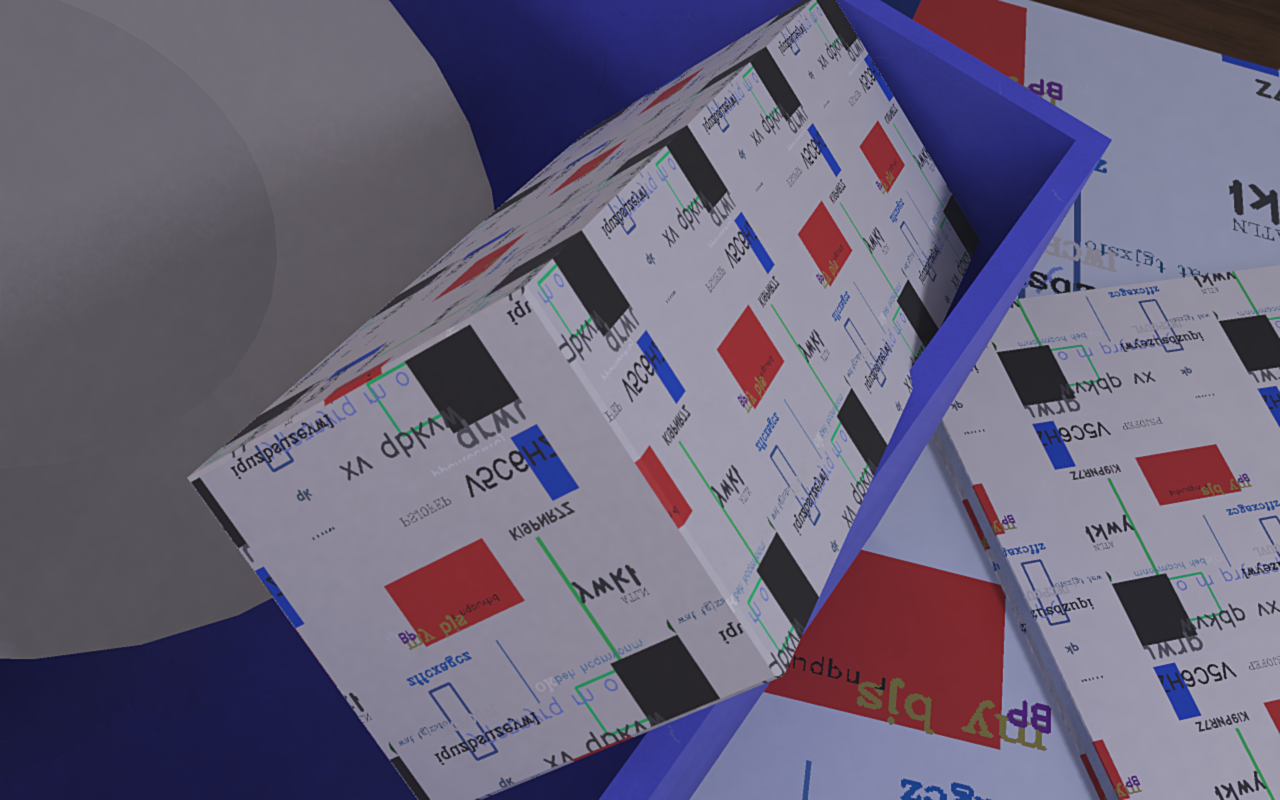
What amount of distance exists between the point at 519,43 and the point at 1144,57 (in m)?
0.311

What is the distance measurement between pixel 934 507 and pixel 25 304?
0.288 meters

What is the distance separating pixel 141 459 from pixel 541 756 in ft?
0.406

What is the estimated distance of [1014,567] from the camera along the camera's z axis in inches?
22.02

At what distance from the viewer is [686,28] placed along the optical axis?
47.3cm

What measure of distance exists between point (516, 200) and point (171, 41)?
9.7 cm

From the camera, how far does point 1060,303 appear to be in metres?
0.625

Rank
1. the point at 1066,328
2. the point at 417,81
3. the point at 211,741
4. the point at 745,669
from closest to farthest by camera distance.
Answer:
the point at 745,669 < the point at 417,81 < the point at 211,741 < the point at 1066,328

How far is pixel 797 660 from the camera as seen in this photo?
21.10 inches

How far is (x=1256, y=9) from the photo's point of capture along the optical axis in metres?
1.759

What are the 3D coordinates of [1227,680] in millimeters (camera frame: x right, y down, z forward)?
(170, 81, 553)

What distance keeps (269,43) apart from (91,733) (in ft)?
0.576

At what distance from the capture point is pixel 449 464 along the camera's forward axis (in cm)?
28.7

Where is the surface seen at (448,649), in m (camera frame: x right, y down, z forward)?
(-0.030, 0.039, 0.302)

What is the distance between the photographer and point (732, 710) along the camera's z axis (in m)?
0.410

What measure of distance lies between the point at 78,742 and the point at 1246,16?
5.034 ft

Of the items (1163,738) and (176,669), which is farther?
(1163,738)

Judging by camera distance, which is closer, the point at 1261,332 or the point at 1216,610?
the point at 1216,610

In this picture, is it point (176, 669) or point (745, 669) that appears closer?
point (745, 669)

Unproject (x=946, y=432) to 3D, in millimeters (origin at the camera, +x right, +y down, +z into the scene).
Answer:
(94, 10, 588)

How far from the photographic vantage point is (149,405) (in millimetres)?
393

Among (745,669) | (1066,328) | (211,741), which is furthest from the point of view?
(1066,328)

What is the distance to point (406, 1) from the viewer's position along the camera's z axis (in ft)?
1.712
